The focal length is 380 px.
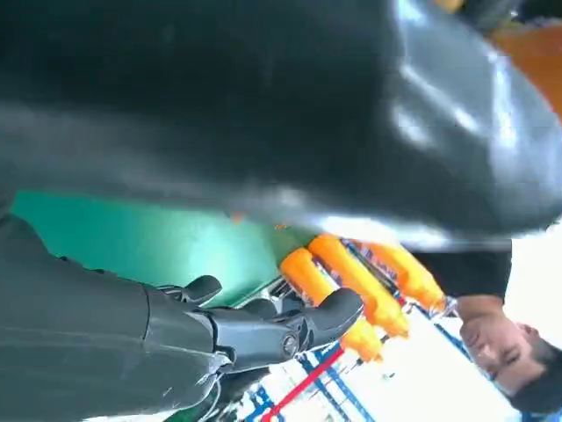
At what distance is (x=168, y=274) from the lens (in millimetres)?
555

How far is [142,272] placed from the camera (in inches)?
19.68

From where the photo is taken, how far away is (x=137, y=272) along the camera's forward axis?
490mm

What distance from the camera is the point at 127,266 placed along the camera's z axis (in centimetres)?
46.7

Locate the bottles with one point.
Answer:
(357, 285)

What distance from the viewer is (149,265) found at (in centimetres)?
50.1
